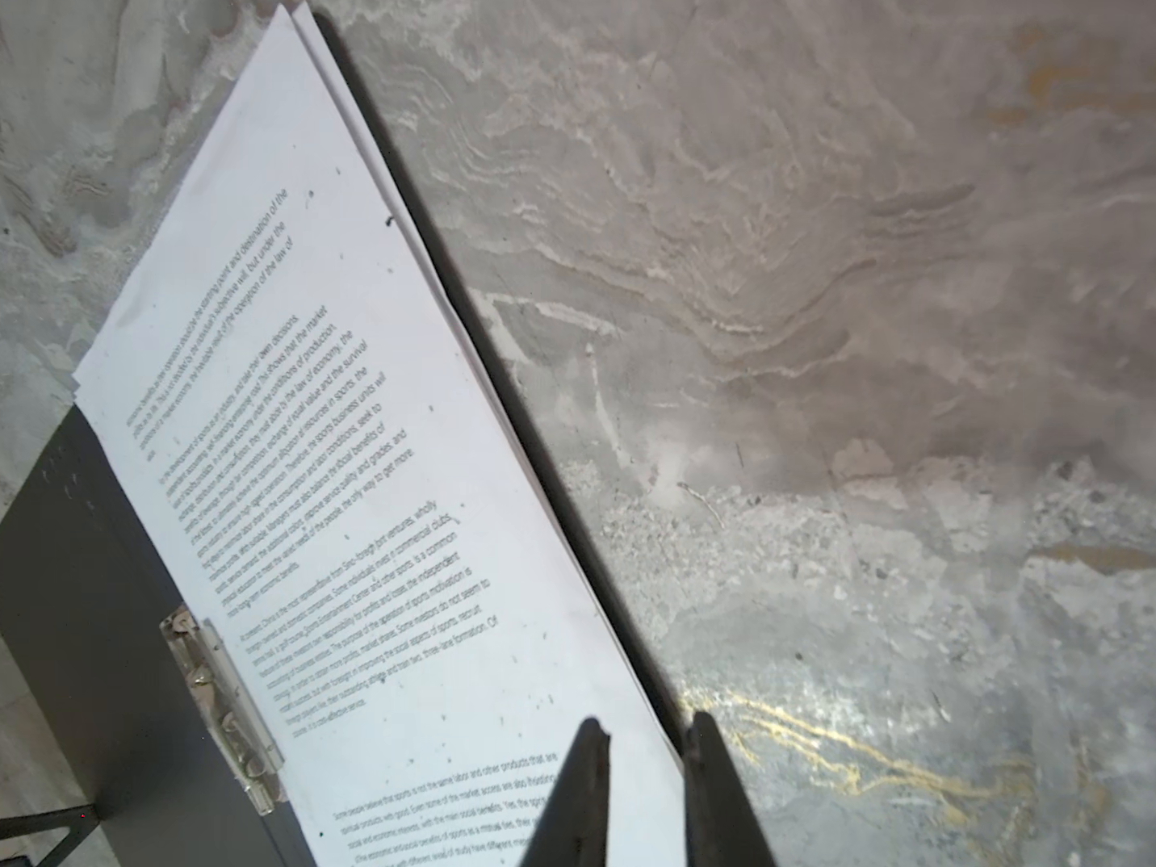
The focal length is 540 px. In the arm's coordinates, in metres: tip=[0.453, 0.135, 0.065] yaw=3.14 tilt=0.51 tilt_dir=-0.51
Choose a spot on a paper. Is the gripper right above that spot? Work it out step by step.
Paper: pixel (291, 404)
Spot straight below the gripper: (720, 606)
Offset right in the picture ≈ -0.156 m
Offset up in the picture ≈ 0.039 m
Picture right, in the arm's axes = (cos(yaw), sin(yaw)) = (cos(3.14), sin(3.14)) = (-1.000, 0.002)
Picture up, in the arm's axes = (-sin(yaw), cos(yaw)) = (-0.002, -1.000)
Move = offset right × picture right + offset up × picture up = -0.156 × (-1.000, 0.002) + 0.039 × (-0.002, -1.000) = (0.156, -0.039) m
New position = tip + move = (0.453, 0.135) + (0.156, -0.039) = (0.609, 0.096) m
Distance to move = √(0.156² + (-0.039)²) = 0.161 m
Lined up (within 0.02 m)? 0.161 ≥ 0.02, so no
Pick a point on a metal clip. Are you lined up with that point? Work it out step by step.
Metal clip: pixel (226, 707)
Spot straight below the gripper: (720, 606)
Offset right in the picture ≈ -0.235 m
Offset up in the picture ≈ -0.101 m
Picture right, in the arm's axes = (cos(yaw), sin(yaw)) = (cos(3.14), sin(3.14)) = (-1.000, 0.002)
Picture up, in the arm's axes = (-sin(yaw), cos(yaw)) = (-0.002, -1.000)
Move = offset right × picture right + offset up × picture up = -0.235 × (-1.000, 0.002) + (-0.101) × (-0.002, -1.000) = (0.235, 0.101) m
New position = tip + move = (0.453, 0.135) + (0.235, 0.101) = (0.688, 0.236) m
Distance to move = √(0.235² + 0.101²) = 0.256 m
Lined up (within 0.02 m)? 0.256 ≥ 0.02, so no
